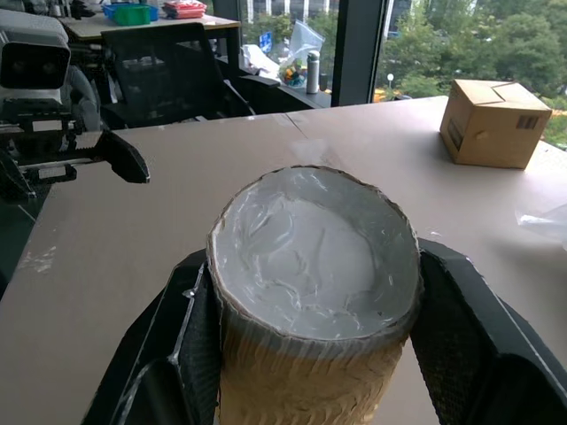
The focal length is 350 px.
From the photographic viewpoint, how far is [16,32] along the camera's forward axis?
0.222 metres

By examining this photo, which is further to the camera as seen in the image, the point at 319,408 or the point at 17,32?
the point at 17,32

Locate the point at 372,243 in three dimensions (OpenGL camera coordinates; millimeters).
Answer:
(23, -7, -88)

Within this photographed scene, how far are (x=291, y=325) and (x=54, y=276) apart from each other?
1.125 feet

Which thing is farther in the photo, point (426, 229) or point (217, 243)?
point (426, 229)

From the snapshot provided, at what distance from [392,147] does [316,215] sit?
497 millimetres

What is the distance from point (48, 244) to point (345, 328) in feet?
1.297

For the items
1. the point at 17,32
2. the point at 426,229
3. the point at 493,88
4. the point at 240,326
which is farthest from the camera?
the point at 493,88

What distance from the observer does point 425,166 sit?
1.646ft

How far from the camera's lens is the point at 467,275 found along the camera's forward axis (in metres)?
0.073

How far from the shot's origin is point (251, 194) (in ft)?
0.307

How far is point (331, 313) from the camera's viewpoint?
7.5 cm

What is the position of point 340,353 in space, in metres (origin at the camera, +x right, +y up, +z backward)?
(0.012, -0.028, -0.070)

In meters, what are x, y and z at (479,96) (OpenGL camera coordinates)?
(0.279, 0.168, -0.480)

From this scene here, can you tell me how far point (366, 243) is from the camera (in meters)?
0.088

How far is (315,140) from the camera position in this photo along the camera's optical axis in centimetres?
57.0

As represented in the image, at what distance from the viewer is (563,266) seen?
13.28 inches

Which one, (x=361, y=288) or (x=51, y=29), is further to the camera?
(x=51, y=29)

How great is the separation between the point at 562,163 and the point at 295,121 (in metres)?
0.414

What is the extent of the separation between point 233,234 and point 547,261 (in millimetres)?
382

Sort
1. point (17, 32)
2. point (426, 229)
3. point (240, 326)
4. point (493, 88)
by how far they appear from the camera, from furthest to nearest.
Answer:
point (493, 88), point (426, 229), point (17, 32), point (240, 326)

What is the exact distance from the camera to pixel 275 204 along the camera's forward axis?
0.093m

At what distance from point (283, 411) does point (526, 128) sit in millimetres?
517
